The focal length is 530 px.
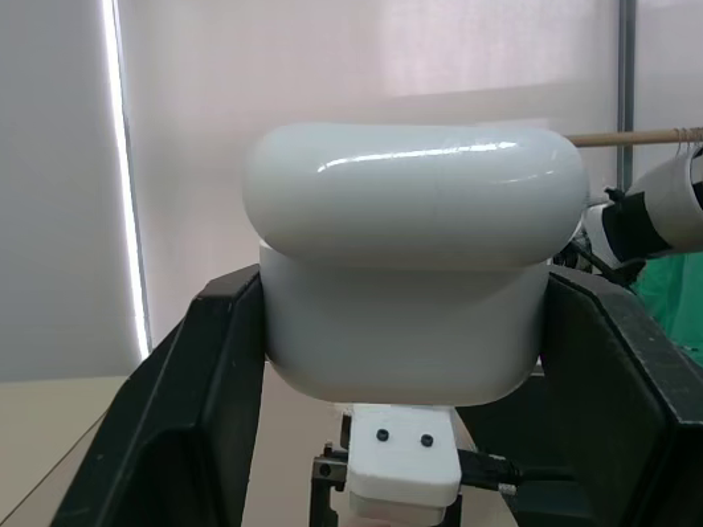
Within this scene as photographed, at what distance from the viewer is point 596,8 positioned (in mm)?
988

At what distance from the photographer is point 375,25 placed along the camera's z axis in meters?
0.984

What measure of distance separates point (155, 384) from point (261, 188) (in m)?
0.031

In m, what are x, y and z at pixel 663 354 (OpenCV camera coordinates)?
(0.039, 0.011, 0.066)

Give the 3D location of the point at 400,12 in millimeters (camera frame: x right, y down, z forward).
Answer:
(93, -479, 981)

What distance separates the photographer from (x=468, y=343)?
0.299 ft

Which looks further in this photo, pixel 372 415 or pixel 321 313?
pixel 372 415

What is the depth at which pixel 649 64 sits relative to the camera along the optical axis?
1005mm

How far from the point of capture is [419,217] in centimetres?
7.4

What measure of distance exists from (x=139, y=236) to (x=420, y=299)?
1093mm

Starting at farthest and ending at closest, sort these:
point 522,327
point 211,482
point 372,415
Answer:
point 372,415
point 522,327
point 211,482

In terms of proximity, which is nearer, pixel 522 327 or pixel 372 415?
pixel 522 327

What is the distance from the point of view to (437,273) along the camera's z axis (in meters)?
0.085

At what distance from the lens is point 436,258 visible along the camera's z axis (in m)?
0.078

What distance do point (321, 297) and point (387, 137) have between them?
28 millimetres

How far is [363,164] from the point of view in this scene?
75 millimetres

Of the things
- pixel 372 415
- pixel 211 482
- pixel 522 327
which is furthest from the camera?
pixel 372 415

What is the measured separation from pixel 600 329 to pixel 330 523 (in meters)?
0.254

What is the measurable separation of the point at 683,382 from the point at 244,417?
5.9cm

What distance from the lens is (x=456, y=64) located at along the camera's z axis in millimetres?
997

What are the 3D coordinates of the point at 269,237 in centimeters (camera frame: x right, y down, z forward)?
(-1.2, -0.4, 7.9)

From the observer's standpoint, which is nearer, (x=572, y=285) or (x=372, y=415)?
(x=572, y=285)
